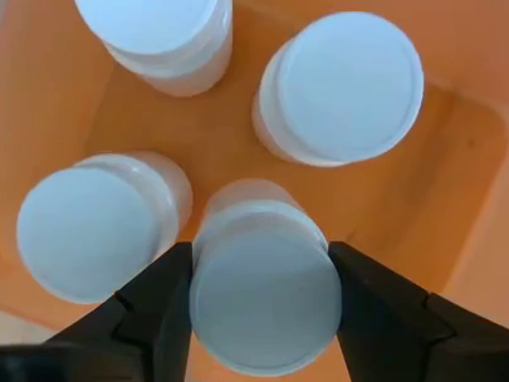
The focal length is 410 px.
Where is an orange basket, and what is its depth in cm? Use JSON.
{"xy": [490, 209], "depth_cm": 17.3}
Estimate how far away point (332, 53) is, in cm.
9.6
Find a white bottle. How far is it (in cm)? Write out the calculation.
Position in the image: (339, 92)
Opposite edges: (338, 13), (338, 165)
Apparent size = 165 - 13 = 152 px
Real size ~ 3.6 cm
Distance from the camera = focal length * real size / apparent size = 410 * 3.6 / 152 = 9.7 cm
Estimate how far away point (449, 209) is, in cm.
17.3
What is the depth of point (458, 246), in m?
0.175
